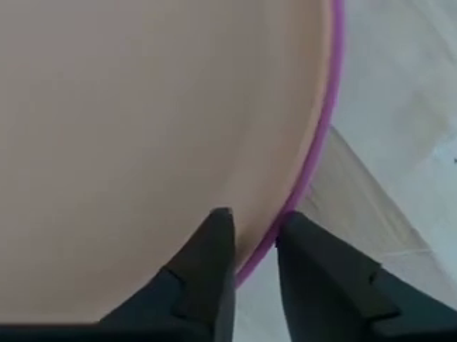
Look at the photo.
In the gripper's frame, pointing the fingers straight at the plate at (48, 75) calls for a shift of 0.069 m to the left and 0.027 m up.
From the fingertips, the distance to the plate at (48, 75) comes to 0.095 m.
